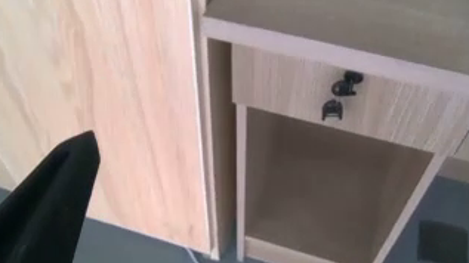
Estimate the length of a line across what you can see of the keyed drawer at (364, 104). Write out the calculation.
Actual size ≈ 28.3 cm
Edge pixels: (233, 75), (468, 128)
Size in the image = sqrt((468 - 233)^2 + (128 - 75)^2) = 241 px
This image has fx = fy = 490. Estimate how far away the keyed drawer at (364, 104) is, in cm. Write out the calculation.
Distance from the camera = focal length * actual size / size in the image = 490 * 28.3 / 241 = 57.5 cm
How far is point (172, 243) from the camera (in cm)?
110.3
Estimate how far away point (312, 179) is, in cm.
106.9
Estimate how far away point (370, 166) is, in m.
1.096
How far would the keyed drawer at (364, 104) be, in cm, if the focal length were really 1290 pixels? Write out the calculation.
Distance from the camera = focal length * actual size / size in the image = 1290 * 28.3 / 241 = 151.5 cm
